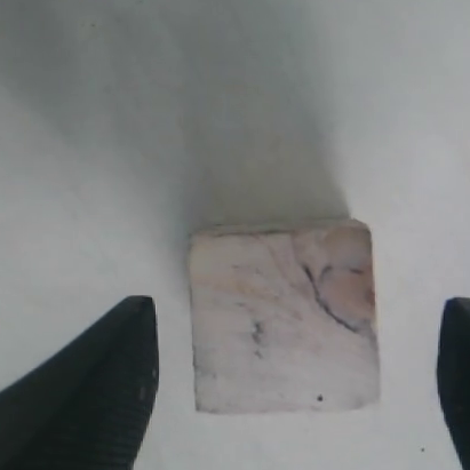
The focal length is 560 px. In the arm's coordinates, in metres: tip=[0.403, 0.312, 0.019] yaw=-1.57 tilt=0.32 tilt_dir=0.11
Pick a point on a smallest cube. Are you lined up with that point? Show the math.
Smallest cube: at (284, 317)
Going straight down, the gripper lands at: (294, 330)
Gap right in the picture ≈ -0.002 m
Gap up in the picture ≈ 0.003 m
Picture right, in the arm's axes = (cos(yaw), sin(yaw)) = (cos(-1.57), sin(-1.57)) = (0.001, -1.000)
Picture up, in the arm's axes = (-sin(yaw), cos(yaw)) = (1.000, 0.001)
Move = gap right × picture right + gap up × picture up = -0.002 × (0.001, -1.000) + 0.003 × (1.000, 0.001) = (0.003, 0.002) m
New position = tip + move = (0.403, 0.312) + (0.003, 0.002) = (0.406, 0.314) m
Length of the move = √(0.003² + 0.002²) = 0.004 m
Lined up (within 0.02 m)? 0.004 < 0.02, so yes
